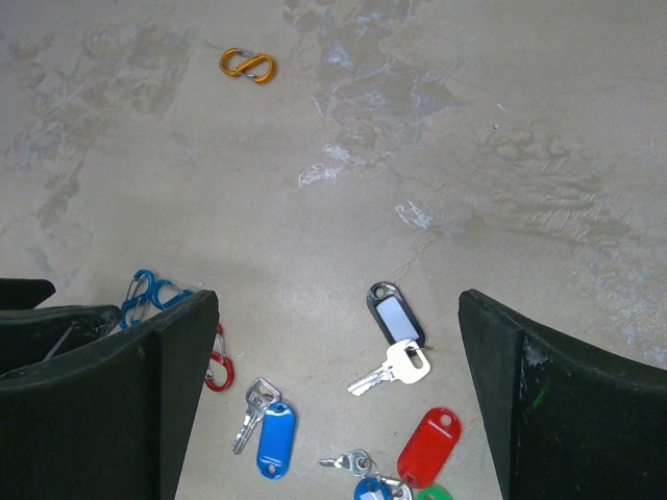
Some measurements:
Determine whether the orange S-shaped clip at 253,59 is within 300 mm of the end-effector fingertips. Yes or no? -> yes
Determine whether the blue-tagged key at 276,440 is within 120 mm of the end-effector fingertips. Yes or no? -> no
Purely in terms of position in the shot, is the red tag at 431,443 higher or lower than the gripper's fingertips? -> lower
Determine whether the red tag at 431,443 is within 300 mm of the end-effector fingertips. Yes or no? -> yes
